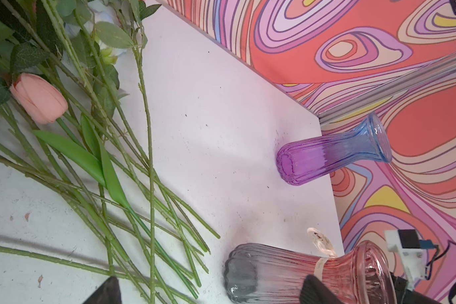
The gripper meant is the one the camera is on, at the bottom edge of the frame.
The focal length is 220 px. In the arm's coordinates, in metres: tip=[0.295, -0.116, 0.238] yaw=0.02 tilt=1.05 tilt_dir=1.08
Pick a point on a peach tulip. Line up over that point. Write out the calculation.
Peach tulip: pixel (35, 94)
Spot straight below the gripper: (78, 273)
Error right in the picture ≈ -0.080 m
Error up in the picture ≈ 0.142 m
Picture right, in the arm's axes = (cos(yaw), sin(yaw)) = (cos(0.02), sin(0.02)) = (1.000, 0.020)
Picture up, in the arm's axes = (-sin(yaw), cos(yaw)) = (-0.020, 1.000)
Move = error right · picture right + error up · picture up = -0.080 · (1.000, 0.020) + 0.142 · (-0.020, 1.000) = (-0.083, 0.140) m
New position = tip + move = (0.295, -0.116) + (-0.083, 0.140) = (0.212, 0.024) m
Length of the move = √((-0.083)² + 0.140²) = 0.163 m
Lined up before moving (within 0.02 m)? 0.163 ≥ 0.02, so no
